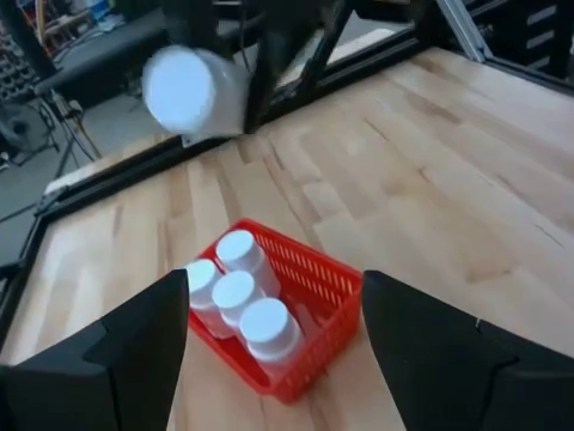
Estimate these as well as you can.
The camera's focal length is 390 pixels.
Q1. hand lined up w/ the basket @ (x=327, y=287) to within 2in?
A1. No

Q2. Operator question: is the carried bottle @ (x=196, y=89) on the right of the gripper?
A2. No

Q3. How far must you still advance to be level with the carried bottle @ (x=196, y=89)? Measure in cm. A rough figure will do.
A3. 8cm

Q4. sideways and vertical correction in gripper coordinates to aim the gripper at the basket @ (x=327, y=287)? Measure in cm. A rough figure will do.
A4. Right by 6cm, down by 11cm

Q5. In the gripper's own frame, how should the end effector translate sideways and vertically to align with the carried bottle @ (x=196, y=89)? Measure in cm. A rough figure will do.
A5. Left by 3cm, up by 5cm

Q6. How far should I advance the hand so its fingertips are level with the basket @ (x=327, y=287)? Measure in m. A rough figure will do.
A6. 0.19m

